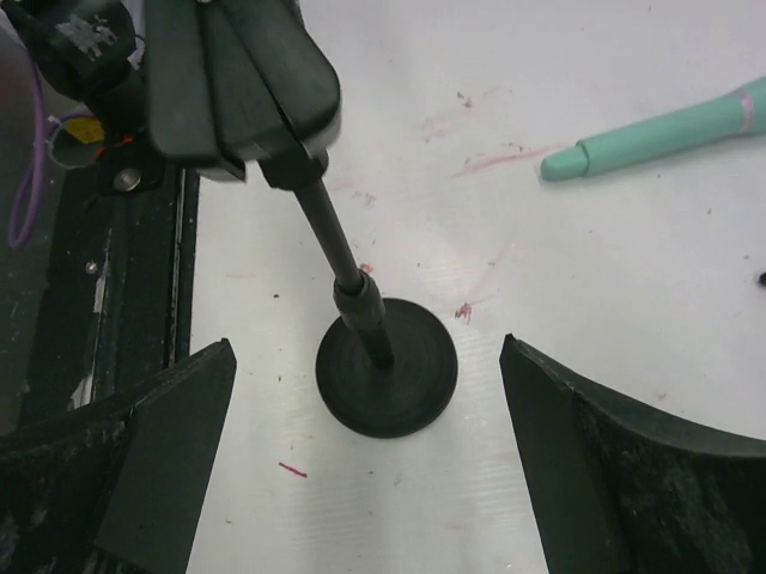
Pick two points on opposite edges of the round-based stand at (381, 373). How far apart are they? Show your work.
True size ~ 10.7 cm
Edge pixels: (324, 398), (452, 342)
Apparent size = sqrt((452 - 324)**2 + (398 - 342)**2) = 140 px
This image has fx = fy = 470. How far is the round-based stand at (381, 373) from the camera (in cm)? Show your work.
Depth = focal length * true size / apparent size = 470 * 10.7 / 140 = 35.9 cm
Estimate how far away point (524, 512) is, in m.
0.314
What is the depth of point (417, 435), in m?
0.344
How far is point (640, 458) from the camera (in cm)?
6.8
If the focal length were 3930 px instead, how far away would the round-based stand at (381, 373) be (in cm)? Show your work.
Depth = focal length * true size / apparent size = 3930 * 10.7 / 140 = 300.4 cm
